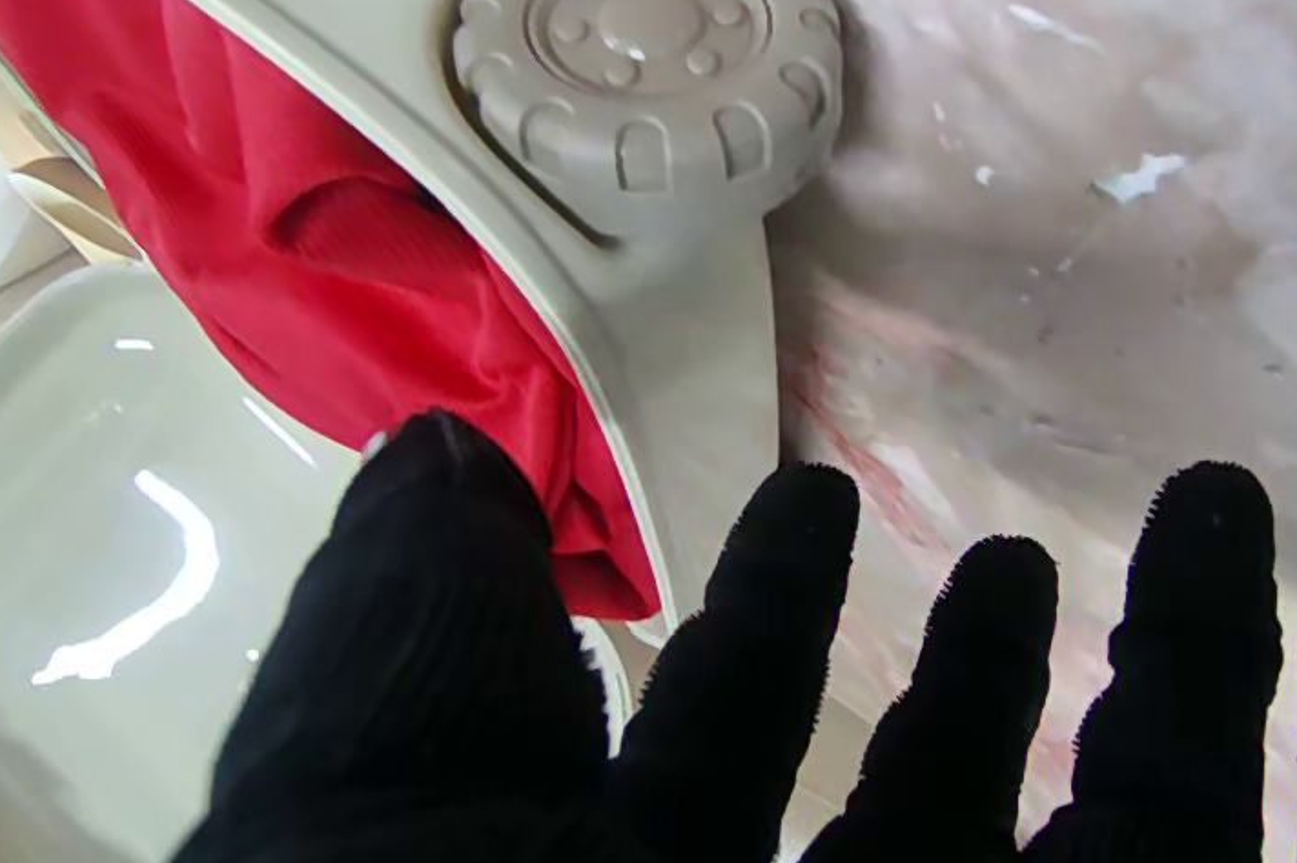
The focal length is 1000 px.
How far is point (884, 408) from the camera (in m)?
0.23
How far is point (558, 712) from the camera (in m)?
0.07
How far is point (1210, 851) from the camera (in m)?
0.10
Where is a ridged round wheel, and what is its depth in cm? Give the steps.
Location: (653, 28)
Opposite edges: (458, 75), (840, 75)
Size in pixels = 840 - 458 = 382 px
Physical size ≈ 5.5 cm
Distance from the camera = focal length * physical size / size in pixels = 1000 * 5.5 / 382 = 14.4 cm
